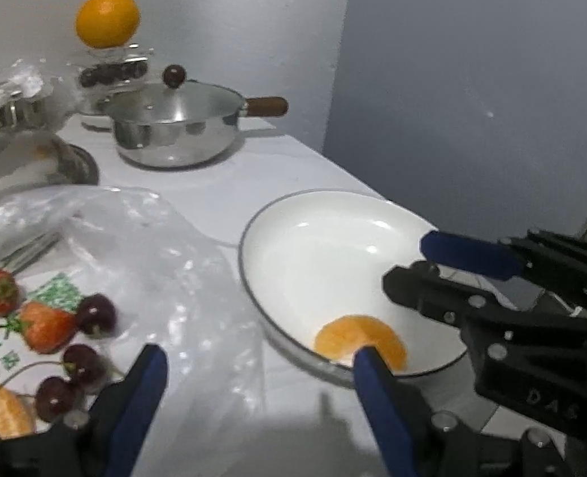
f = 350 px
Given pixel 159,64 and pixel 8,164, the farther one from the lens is pixel 159,64.
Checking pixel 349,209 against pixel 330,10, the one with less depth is pixel 349,209.
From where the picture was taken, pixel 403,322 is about 23.6 cm away.
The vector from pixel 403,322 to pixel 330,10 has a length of 76.9 cm.
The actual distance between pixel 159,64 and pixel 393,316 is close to 60.0 cm.
